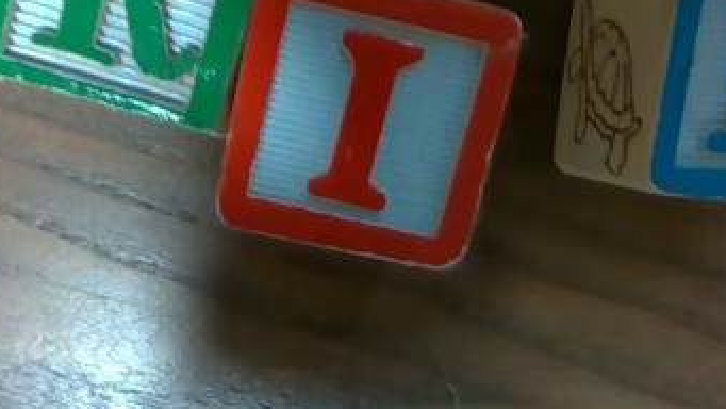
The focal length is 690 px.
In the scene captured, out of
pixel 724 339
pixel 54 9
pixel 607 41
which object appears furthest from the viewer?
pixel 724 339

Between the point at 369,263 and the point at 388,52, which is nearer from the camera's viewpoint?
the point at 388,52

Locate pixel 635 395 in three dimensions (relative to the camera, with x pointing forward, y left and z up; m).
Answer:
(0.121, -0.046, -0.033)

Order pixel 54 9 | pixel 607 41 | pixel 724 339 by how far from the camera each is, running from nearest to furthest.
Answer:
pixel 54 9 < pixel 607 41 < pixel 724 339

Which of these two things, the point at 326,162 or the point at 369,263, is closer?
the point at 326,162

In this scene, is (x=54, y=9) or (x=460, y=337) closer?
(x=54, y=9)

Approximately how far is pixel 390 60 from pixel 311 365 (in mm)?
57

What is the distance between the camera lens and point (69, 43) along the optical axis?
3.01 inches

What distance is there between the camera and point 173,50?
0.078 m

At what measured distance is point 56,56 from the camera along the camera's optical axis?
0.252ft

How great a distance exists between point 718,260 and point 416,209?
0.208 feet

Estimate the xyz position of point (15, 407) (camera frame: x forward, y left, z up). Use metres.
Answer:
(0.112, 0.061, -0.035)

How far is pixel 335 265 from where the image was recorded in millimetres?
114

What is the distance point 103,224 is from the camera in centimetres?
10.9

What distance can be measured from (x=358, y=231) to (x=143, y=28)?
3.4cm

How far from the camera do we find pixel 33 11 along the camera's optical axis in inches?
2.98

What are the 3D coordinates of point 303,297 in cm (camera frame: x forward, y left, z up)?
(11.4, 1.0, -1.5)

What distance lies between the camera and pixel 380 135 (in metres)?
0.081

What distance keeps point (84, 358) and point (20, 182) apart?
0.032 meters

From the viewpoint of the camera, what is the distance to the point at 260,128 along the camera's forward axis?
0.261 feet

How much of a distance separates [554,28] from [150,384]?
8.6cm

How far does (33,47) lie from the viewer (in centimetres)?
7.6

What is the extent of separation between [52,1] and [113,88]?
12mm
